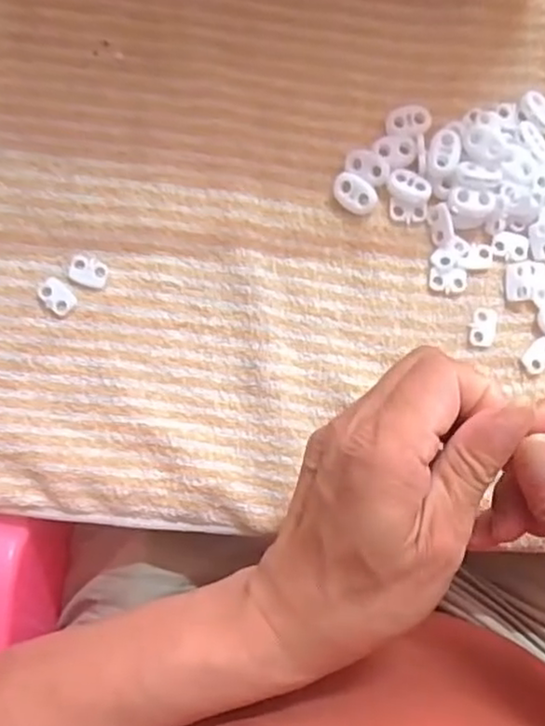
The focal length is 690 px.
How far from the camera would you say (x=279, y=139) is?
1.193ft

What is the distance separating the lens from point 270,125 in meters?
0.36

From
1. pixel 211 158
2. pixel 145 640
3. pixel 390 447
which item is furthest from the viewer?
pixel 211 158

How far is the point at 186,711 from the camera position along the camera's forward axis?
0.24 meters

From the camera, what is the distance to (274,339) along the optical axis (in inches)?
13.44

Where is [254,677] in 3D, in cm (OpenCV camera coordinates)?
(-0.7, 11.7, 24.0)

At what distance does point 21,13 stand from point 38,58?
0.02 metres

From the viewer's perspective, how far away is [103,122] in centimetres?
36.5

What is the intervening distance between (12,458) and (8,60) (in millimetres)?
191

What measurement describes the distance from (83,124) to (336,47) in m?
0.13

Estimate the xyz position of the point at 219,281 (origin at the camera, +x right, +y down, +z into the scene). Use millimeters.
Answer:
(-25, -36, 347)

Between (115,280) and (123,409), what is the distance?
0.06 metres

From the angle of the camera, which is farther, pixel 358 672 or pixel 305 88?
pixel 305 88

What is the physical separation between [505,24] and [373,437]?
0.25 m

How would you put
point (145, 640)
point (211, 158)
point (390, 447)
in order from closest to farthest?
point (390, 447) < point (145, 640) < point (211, 158)

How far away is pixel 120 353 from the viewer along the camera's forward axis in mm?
341

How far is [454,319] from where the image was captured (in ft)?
1.13

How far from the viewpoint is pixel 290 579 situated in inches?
9.70

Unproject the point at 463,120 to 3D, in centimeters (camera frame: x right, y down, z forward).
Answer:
(9.4, -11.4, 35.4)

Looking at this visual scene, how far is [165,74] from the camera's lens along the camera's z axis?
1.208ft

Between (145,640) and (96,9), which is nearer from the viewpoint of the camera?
(145,640)

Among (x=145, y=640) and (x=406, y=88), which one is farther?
(x=406, y=88)

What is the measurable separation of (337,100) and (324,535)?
227mm
